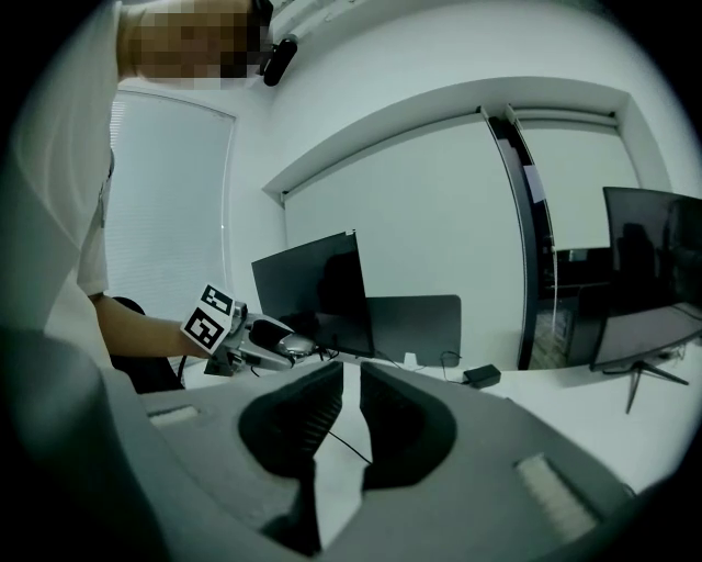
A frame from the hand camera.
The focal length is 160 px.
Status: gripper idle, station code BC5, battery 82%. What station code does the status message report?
Station code BC5
Report the depth value at the point at [357, 349]. I need it in inches.
around 19.0 inches
Quick check: how far is the point at [297, 146] from the point at [496, 276] (inches)?
around 47.4 inches
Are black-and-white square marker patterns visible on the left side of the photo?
Yes, black-and-white square marker patterns are visible there.
I'd like to know the distance between the point at [470, 245] and the point at [256, 154]. I need it in inches.
around 59.0 inches
Distance, the point at pixel [287, 346] to the point at [357, 349] (inches)?
around 10.7 inches
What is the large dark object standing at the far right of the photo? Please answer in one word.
Monitor
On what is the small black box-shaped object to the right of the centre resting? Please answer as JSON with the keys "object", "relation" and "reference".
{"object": "small black box-shaped object", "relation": "on", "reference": "white desk"}
